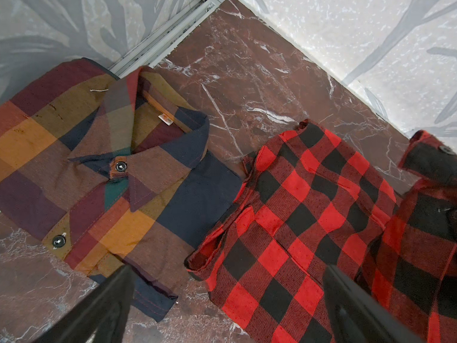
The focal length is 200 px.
Operator: Which way, up or down in the image, would the plaid shirt seen at (109, 182) have to slide to end up at the black button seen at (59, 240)?
Robot: down
Operator: From the camera's view, does the black button sit left or right of the gripper?
Robot: left
Operator: Comparing the gripper with the plaid shirt seen at (109, 182), is the gripper the one farther to the right?
Robot: yes
